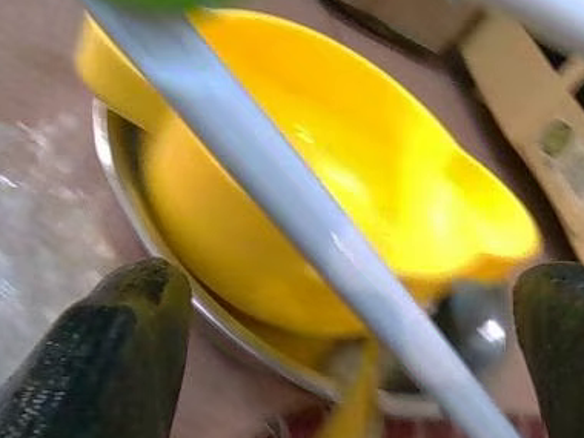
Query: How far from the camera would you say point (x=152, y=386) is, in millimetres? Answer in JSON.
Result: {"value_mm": 76}
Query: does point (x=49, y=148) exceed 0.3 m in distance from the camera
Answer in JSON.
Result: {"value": false}
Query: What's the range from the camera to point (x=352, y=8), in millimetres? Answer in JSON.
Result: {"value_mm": 394}
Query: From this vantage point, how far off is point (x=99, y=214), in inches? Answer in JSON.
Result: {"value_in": 6.7}
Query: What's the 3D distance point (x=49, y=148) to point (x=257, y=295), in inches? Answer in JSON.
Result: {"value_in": 2.9}
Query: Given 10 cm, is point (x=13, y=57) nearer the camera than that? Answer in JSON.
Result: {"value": false}
